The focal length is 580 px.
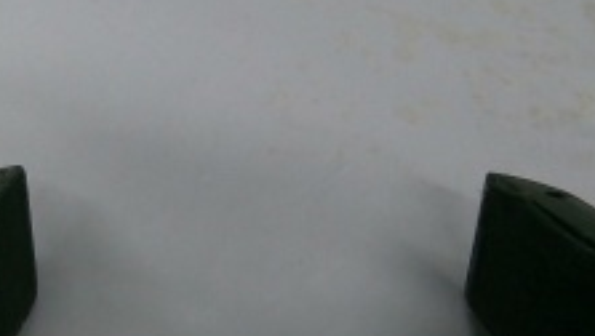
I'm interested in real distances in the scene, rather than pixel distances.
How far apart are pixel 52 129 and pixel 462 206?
0.082 meters

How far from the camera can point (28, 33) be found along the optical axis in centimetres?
12.1

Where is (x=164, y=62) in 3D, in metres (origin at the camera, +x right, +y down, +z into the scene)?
(-0.029, -0.023, 0.123)

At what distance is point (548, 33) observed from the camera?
14.5cm

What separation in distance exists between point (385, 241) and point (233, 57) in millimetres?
51

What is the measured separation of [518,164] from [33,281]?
97 millimetres

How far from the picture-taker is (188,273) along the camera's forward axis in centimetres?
10.1

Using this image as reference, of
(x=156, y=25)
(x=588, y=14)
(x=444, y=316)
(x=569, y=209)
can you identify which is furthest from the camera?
(x=588, y=14)

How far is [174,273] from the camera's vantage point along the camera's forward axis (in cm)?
10.1

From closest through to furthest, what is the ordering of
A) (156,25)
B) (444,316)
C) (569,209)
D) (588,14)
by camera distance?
(569,209)
(444,316)
(156,25)
(588,14)

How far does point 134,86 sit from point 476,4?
0.083 metres

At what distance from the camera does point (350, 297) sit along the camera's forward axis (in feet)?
0.344

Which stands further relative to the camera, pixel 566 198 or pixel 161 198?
pixel 161 198

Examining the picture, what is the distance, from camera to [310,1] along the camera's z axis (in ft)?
0.454

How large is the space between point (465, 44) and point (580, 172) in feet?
0.120

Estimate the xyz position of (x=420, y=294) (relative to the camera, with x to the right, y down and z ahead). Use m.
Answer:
(0.021, 0.023, 0.107)

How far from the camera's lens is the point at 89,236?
101 mm

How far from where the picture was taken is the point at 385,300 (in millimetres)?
106

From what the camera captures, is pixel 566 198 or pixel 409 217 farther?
pixel 409 217

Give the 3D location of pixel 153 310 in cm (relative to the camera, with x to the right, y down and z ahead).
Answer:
(-2.5, 2.5, 9.7)

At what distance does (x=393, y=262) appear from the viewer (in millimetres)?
110

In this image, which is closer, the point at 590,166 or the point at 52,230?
the point at 52,230

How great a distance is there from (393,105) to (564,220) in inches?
2.09
